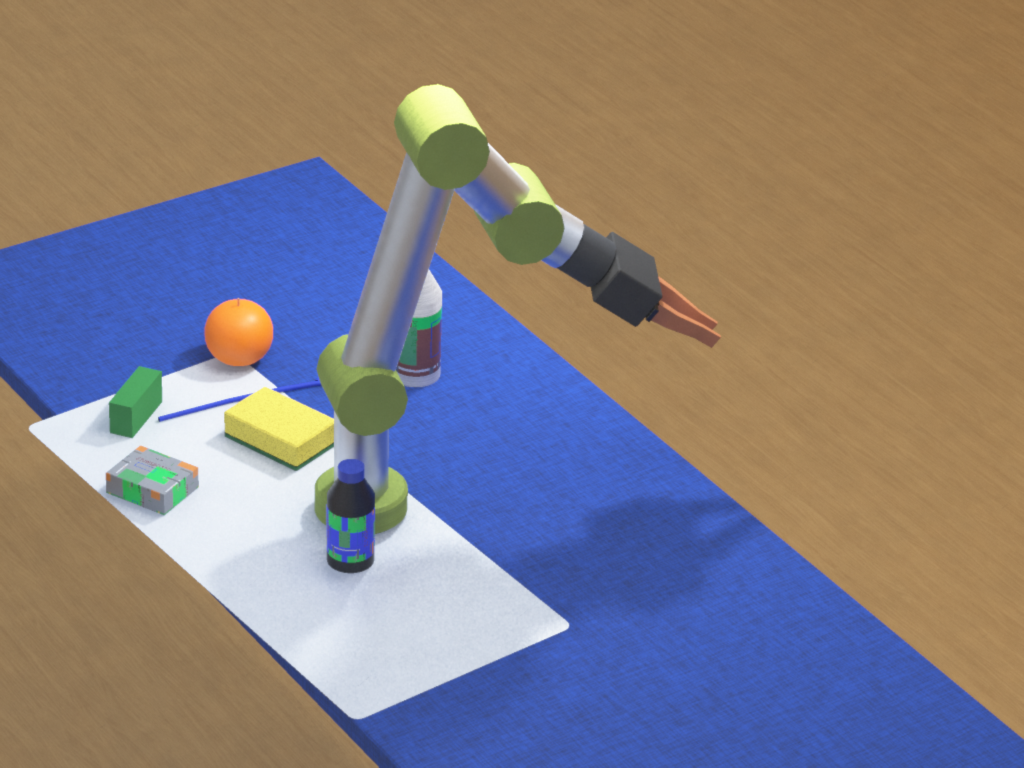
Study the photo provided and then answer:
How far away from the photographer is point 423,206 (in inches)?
153.81

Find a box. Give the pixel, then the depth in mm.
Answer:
(152, 480), 4125 mm

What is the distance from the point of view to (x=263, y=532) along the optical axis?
4.097 meters

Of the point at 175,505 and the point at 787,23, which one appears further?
the point at 787,23

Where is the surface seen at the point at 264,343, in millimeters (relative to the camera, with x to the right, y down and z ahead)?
(-300, -49, 4358)

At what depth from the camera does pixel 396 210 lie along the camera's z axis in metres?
3.922

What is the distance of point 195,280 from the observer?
14.937ft

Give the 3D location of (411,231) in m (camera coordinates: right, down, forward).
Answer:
(-0.110, -0.167, 3.921)

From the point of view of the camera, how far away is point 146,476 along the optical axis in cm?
413.2

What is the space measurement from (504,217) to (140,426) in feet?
1.839

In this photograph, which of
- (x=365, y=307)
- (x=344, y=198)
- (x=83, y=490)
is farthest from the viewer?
(x=83, y=490)

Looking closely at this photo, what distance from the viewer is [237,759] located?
5.092 m

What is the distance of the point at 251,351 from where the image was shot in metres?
4.350

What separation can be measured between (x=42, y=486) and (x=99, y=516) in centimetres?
12.4

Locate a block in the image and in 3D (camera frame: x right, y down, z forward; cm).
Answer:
(135,402), at (-44.4, 2.2, 423.4)

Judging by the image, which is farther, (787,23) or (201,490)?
(787,23)

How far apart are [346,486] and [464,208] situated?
245.9 cm

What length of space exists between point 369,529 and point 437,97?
1.625 ft

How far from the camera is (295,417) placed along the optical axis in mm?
4232
